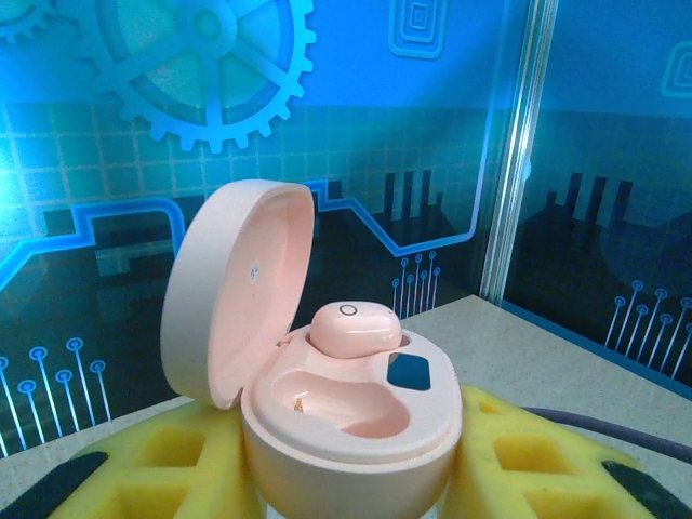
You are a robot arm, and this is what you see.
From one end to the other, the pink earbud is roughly 0.020 m.
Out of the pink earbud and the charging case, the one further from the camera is the pink earbud.
